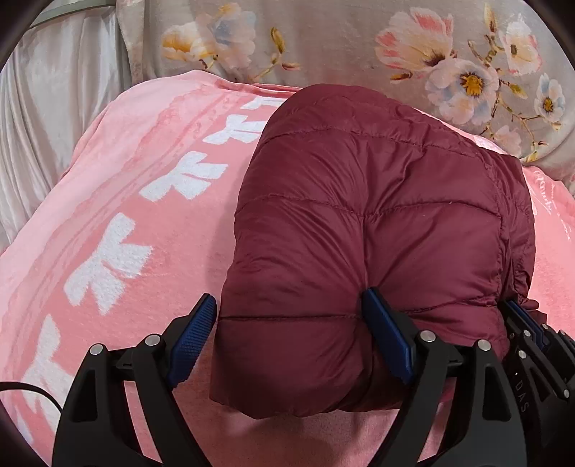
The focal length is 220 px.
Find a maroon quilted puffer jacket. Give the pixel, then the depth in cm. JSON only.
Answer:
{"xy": [377, 234], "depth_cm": 10.9}

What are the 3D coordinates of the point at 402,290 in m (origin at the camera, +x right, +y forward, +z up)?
(0.056, 0.095, -0.028)

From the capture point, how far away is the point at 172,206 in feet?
0.716

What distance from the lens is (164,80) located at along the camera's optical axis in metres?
0.402

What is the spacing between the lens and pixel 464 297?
0.257ft

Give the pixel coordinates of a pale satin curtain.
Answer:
(43,126)

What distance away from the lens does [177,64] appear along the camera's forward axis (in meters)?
0.419

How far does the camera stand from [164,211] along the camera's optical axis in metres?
0.213

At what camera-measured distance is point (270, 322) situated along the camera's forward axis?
0.280 ft

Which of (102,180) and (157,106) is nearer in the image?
(102,180)

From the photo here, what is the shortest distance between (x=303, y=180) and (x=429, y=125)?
0.135 metres

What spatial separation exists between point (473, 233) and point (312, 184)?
9.7 centimetres

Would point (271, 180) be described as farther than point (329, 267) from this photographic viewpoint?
Yes

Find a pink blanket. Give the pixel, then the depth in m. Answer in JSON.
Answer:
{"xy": [119, 201], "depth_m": 0.227}

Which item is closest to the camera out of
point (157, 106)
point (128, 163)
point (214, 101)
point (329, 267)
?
point (329, 267)

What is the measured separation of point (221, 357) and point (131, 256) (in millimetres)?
147

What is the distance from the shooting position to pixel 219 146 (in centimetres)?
31.6

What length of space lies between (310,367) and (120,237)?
0.712 ft

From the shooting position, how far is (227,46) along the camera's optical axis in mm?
384

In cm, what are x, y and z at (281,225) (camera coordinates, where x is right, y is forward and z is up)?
(-0.3, 10.7, 0.4)
